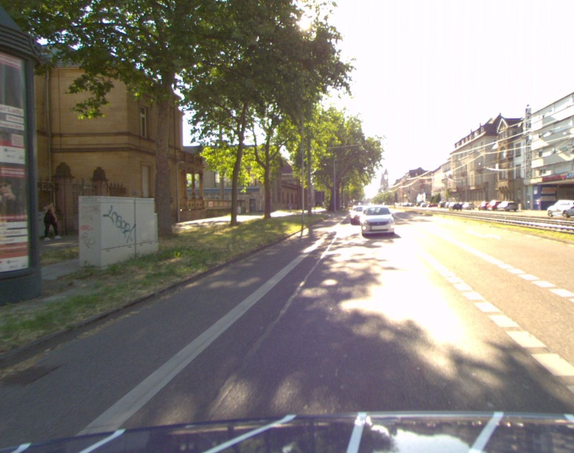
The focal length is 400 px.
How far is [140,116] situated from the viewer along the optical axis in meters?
27.5

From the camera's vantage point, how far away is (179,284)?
29.6ft

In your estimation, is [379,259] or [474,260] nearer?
[474,260]

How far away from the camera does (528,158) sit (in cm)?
5469

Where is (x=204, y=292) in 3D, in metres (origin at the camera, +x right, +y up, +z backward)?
(-1.55, -1.33, -8.78)

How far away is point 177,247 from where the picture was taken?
50.6 ft

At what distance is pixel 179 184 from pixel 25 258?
25021 mm

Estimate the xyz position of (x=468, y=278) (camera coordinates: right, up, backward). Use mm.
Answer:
(3932, -1128, -8117)

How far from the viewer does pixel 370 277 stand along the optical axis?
9.13m

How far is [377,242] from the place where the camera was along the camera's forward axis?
16920mm

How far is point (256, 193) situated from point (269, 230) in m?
37.4

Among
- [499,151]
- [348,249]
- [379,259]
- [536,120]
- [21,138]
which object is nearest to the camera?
[21,138]

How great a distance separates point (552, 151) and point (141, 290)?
58.0m

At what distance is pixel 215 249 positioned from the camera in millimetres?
15040

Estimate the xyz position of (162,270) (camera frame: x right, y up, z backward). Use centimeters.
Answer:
(-274, -101, -1019)

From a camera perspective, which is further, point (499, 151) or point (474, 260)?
point (499, 151)

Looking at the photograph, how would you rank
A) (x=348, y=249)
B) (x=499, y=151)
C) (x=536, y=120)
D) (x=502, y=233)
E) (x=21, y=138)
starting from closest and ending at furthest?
(x=21, y=138) → (x=348, y=249) → (x=502, y=233) → (x=536, y=120) → (x=499, y=151)

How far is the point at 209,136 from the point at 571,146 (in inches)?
1746

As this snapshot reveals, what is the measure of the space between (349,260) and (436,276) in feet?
11.9

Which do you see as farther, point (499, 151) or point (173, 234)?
point (499, 151)

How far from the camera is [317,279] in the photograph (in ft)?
30.5

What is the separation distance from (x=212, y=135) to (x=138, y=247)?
1592 cm

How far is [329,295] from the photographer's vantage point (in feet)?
24.8
